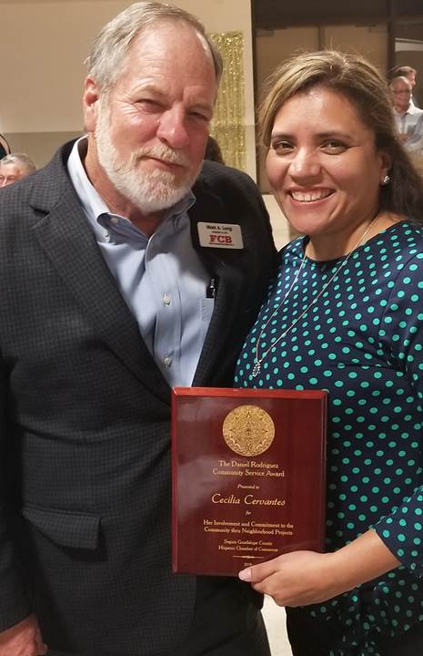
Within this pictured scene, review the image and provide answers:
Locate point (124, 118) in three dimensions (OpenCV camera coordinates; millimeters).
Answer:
(-171, -409, 1315)

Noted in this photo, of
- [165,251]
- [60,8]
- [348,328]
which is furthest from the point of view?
[60,8]

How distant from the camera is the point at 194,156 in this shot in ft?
4.48

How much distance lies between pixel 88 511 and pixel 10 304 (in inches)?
17.3

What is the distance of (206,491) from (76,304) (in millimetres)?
423

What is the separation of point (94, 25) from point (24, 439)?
23.1ft

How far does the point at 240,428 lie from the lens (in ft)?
3.81

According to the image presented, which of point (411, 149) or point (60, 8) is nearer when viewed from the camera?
point (411, 149)

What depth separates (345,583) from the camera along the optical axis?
116 cm

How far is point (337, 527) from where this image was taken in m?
1.28

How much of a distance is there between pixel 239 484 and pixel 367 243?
0.52 metres

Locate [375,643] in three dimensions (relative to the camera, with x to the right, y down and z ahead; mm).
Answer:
(318, 613, 1306)

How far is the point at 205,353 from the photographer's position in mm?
1380

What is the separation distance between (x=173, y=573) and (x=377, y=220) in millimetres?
828

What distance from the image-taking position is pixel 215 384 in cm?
142

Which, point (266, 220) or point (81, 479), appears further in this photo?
point (266, 220)

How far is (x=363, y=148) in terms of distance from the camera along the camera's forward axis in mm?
1283

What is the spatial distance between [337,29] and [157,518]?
7.75m

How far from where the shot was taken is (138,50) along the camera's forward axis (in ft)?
4.24

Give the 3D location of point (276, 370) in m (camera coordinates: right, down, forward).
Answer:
(0.13, 0.08, 1.31)

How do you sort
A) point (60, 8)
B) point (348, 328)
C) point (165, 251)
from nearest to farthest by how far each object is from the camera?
point (348, 328) → point (165, 251) → point (60, 8)

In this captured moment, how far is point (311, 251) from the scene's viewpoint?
4.68 ft

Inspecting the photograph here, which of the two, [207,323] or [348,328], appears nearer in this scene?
[348,328]
